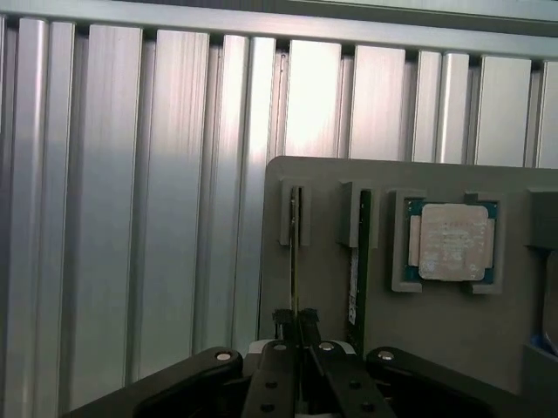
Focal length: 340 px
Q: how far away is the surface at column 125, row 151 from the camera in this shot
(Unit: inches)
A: Its depth is about 8.1 inches.
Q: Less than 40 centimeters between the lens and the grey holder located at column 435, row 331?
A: Yes
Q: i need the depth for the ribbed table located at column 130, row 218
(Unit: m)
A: I'd say 0.206 meters.
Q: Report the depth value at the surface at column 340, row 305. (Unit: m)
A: 0.203 meters, roughly.
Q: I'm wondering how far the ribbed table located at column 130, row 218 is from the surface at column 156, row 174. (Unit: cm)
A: Straight line: 3.1 centimeters.
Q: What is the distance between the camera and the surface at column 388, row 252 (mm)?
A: 202 millimeters, roughly.
